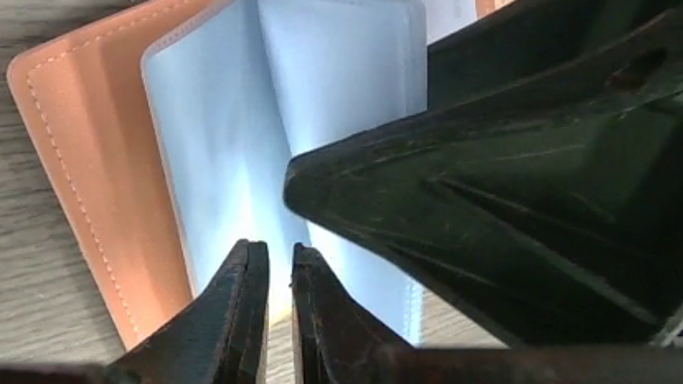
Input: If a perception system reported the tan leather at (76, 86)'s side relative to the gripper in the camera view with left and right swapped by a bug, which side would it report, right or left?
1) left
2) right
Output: 2) right
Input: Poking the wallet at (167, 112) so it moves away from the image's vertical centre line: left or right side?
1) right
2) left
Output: 1) right
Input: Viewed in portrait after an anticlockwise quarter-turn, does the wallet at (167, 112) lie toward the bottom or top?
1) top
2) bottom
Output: 2) bottom
